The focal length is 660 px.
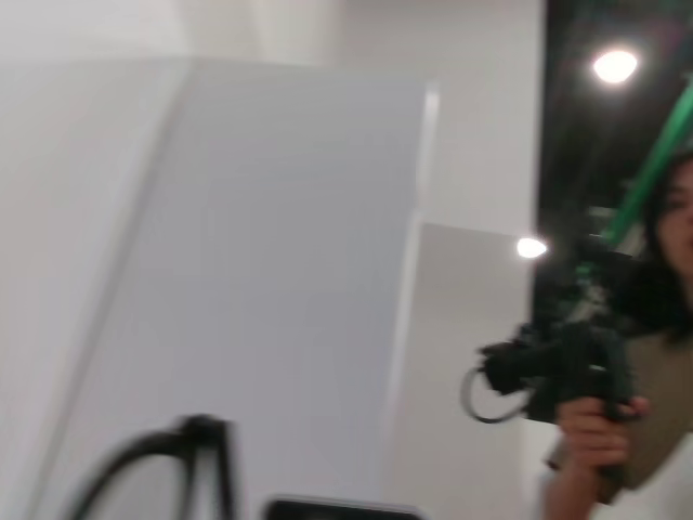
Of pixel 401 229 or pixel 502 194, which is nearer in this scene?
pixel 401 229

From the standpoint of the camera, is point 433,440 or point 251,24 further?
point 433,440

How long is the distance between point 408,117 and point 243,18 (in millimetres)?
504

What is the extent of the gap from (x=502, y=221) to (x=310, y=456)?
1.507 metres

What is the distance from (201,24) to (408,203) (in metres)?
0.478

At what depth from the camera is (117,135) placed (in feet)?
2.811

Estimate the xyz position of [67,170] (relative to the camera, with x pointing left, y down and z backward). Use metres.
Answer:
(0.309, -0.105, -0.757)

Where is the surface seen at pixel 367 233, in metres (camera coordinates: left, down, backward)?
(-0.039, -0.040, -0.900)

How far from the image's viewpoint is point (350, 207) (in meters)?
0.920

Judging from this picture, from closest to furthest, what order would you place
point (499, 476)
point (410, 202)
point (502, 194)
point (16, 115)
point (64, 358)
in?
point (16, 115)
point (64, 358)
point (410, 202)
point (499, 476)
point (502, 194)

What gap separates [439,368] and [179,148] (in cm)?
119.9

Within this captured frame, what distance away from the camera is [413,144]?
95.6 centimetres

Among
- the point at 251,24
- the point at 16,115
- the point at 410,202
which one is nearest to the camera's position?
the point at 16,115

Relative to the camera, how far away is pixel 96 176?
0.821m

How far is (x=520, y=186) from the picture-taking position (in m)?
2.176

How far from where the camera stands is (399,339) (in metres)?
0.831

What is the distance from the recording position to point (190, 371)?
2.748ft

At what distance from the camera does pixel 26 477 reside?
75.8cm

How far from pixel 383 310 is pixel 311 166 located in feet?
0.814

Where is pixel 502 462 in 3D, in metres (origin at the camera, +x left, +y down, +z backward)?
(-0.444, 0.541, -1.804)

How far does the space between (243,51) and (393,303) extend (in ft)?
2.366

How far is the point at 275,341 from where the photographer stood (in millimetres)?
844

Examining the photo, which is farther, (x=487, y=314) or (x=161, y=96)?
(x=487, y=314)
